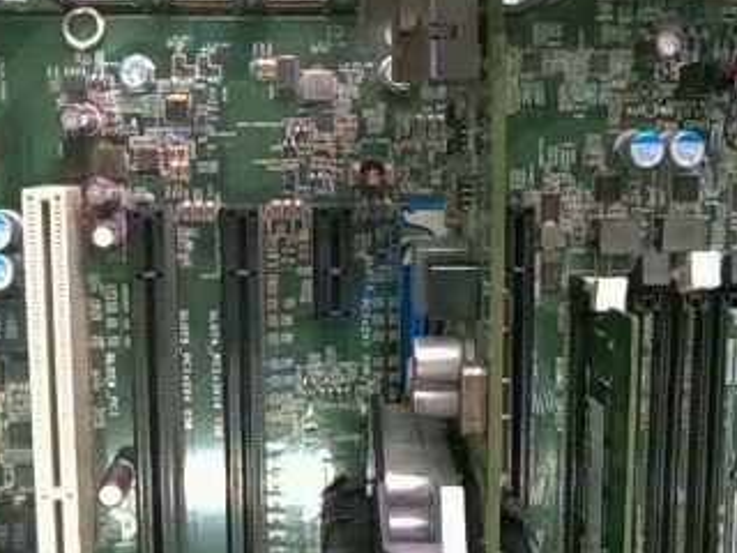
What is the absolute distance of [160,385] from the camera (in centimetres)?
20.9

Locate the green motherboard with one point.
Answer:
(305, 137)

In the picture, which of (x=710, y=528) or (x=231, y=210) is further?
(x=710, y=528)

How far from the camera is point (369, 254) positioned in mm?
210

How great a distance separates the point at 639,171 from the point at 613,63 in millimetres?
26

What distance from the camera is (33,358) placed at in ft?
0.638

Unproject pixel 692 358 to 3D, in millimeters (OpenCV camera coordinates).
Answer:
(77, 19, 216)

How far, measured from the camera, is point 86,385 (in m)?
0.206

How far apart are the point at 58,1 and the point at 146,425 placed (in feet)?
0.313

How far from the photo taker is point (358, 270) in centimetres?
21.0

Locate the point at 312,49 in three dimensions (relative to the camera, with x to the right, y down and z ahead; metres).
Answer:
(-0.013, -0.051, 0.203)

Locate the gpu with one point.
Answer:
(450, 365)

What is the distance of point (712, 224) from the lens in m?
0.214

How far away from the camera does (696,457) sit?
21.9 cm

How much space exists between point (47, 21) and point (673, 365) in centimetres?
16.3

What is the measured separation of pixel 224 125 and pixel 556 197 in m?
0.078

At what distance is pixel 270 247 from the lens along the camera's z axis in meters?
0.208
